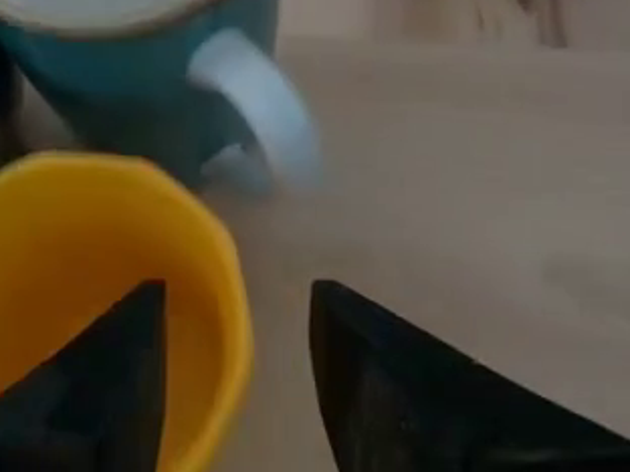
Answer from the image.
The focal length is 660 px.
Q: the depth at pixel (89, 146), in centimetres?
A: 21.2 centimetres
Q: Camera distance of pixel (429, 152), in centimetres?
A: 26.8 centimetres
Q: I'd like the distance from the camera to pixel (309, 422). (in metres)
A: 0.230 metres
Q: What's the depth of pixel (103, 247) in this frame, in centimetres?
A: 17.3 centimetres
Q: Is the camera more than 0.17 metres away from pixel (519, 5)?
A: yes
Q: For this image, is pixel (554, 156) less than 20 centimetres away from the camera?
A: no
